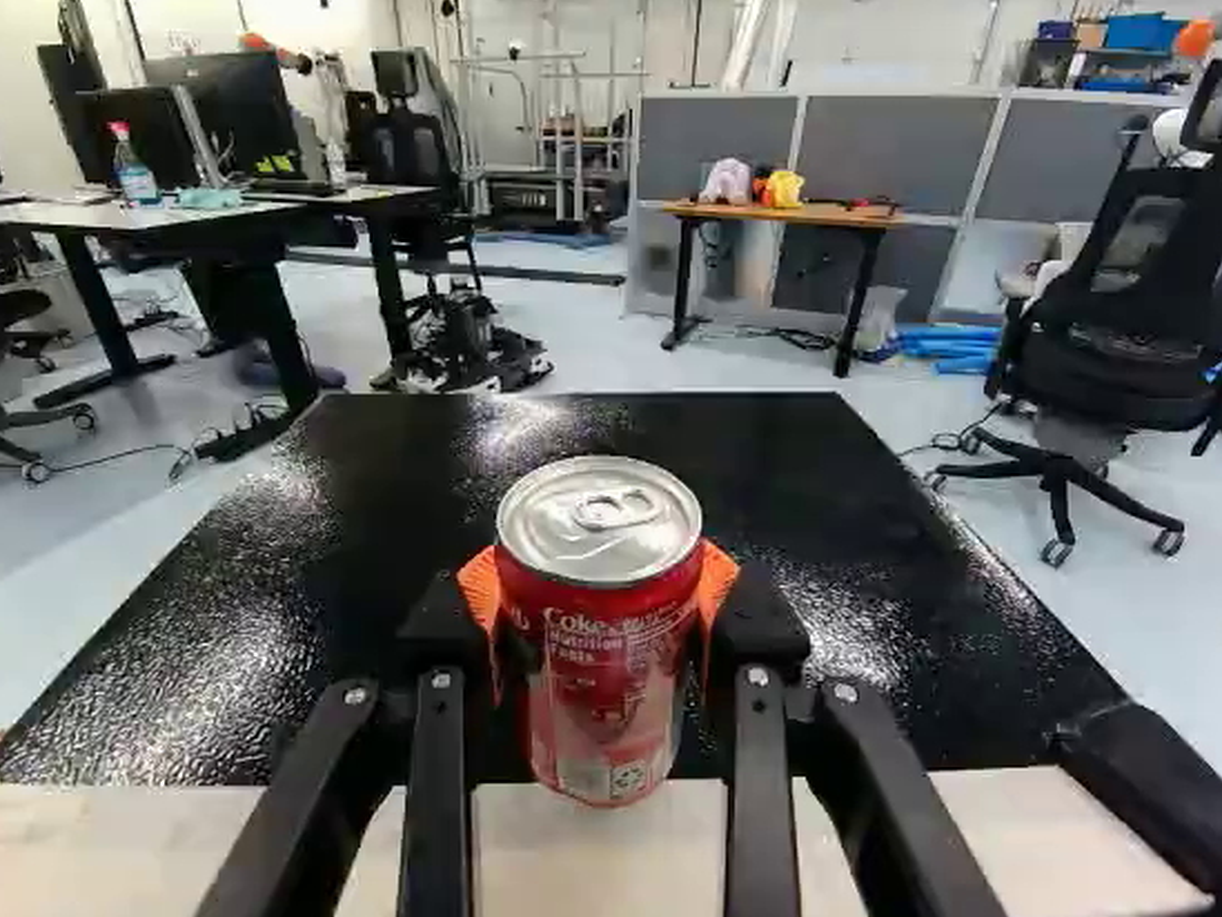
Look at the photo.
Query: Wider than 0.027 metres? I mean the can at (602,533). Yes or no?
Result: yes
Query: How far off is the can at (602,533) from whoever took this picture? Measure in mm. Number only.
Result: 137
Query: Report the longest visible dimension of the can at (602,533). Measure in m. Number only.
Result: 0.112
